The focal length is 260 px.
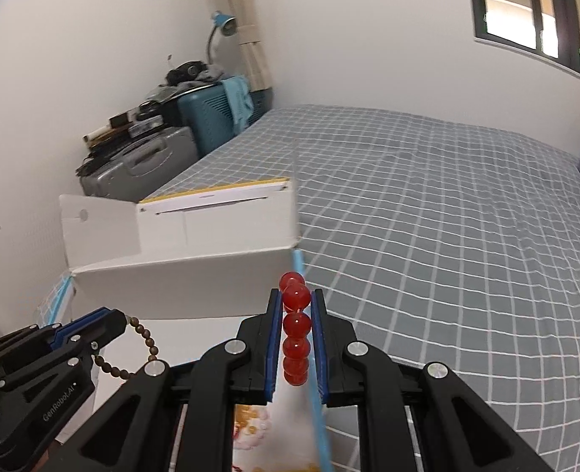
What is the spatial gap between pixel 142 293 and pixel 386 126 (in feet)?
3.104

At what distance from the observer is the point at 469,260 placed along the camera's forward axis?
1.266 feet

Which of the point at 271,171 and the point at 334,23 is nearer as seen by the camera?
the point at 271,171

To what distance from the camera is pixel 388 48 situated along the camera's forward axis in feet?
2.679

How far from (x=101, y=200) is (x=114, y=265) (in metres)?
0.184

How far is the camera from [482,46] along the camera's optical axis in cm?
59.4

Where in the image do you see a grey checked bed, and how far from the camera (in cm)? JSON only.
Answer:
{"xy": [440, 233], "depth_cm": 45.3}

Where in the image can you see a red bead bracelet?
(296, 331)

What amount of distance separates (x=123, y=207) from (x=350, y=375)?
20.90 inches

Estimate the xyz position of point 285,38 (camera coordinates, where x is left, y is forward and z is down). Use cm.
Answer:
(3.3, 97.6, -93.9)

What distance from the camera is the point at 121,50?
69.3cm

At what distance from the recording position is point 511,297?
0.301 meters

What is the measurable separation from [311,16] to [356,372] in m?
1.294

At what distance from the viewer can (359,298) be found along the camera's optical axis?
35.7 cm

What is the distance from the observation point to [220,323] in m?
0.343

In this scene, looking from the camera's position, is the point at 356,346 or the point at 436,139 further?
the point at 436,139

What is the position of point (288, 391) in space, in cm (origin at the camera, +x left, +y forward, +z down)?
(0.3, 26.2, 17.9)

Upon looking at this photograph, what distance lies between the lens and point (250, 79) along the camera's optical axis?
103.9 centimetres

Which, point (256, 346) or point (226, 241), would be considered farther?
point (226, 241)
